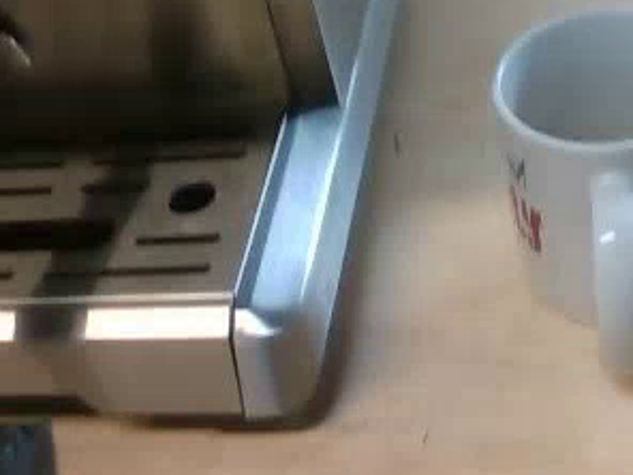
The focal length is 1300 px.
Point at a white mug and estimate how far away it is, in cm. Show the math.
Position in the image: (608, 95)
Endpoints: (606, 9), (615, 371)
Span in the image = sqrt((615 - 606)^2 + (371 - 9)^2) = 362 px
Actual span: about 13.6 cm
Distance from the camera = focal length * actual span / span in the image = 1300 * 13.6 / 362 = 48.8 cm
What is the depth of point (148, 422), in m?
0.51
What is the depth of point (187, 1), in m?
0.52
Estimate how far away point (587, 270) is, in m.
0.47
